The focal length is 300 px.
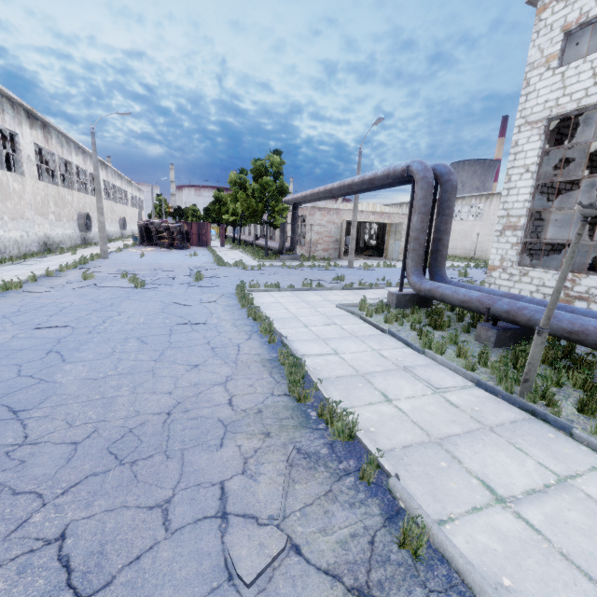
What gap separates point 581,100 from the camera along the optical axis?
941cm

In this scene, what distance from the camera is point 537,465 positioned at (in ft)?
12.3

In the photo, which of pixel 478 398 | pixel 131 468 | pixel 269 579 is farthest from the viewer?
pixel 478 398

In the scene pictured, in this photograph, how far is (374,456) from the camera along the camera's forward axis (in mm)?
3561

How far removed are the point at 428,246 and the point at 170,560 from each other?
38.1ft

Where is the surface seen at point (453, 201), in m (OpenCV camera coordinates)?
(5.40, -3.36, 10.38)

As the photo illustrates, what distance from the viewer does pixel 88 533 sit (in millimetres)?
2686

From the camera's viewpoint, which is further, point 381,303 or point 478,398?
point 381,303

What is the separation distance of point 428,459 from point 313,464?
4.82ft

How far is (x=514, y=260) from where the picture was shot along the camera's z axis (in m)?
11.5

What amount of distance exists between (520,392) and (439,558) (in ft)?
13.0

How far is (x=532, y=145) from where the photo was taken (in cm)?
1080

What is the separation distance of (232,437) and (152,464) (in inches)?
38.1

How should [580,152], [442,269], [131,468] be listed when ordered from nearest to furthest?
[131,468], [442,269], [580,152]

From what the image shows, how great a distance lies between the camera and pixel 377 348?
290 inches

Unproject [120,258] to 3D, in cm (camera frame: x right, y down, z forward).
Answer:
(-1342, -299, 2255)

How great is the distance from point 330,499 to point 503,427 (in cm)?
305

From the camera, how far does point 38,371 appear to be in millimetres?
5453

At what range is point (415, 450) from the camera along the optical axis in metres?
3.93

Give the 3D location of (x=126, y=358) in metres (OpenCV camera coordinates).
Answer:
(-3.54, 1.24, 6.14)

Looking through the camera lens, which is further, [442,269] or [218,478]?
[442,269]

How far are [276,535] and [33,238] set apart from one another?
26.8 meters

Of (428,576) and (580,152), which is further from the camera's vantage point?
(580,152)
